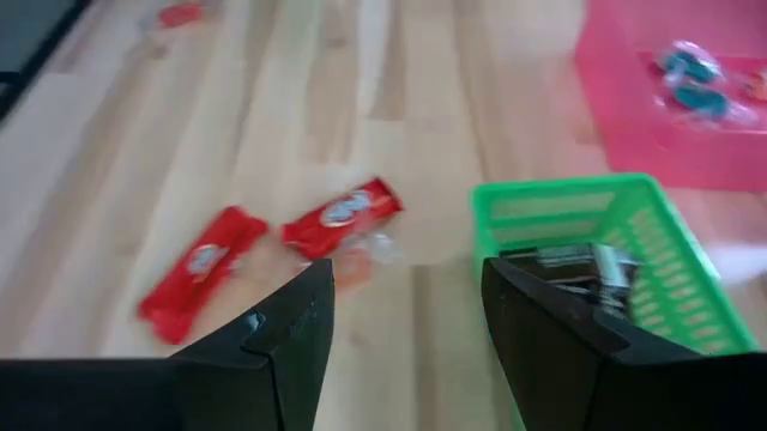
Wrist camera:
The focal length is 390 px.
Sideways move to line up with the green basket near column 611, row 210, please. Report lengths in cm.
Right by 13.3 cm
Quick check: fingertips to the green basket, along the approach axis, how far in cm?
13.2 cm
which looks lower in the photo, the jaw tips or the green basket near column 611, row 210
The jaw tips
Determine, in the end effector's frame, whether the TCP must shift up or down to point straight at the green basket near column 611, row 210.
Down
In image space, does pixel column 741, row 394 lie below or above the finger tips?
Below
